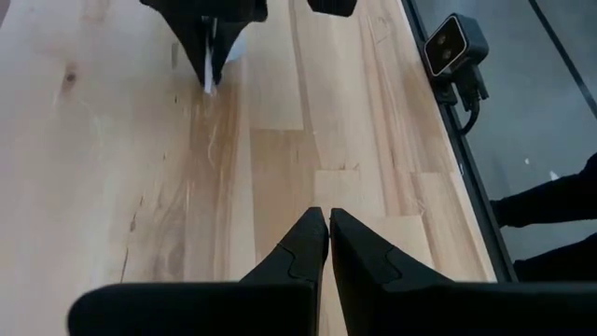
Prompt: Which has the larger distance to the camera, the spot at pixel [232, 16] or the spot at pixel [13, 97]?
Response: the spot at pixel [13, 97]

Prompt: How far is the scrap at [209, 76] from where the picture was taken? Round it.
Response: approximately 10 in

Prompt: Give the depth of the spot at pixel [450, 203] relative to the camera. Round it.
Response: approximately 10 in

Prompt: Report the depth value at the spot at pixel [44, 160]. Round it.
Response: approximately 8 in

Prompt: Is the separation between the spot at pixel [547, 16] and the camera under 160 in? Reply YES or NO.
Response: YES

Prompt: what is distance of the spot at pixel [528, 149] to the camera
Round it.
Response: approximately 60 in

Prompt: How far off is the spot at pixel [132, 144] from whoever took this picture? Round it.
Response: approximately 8 in

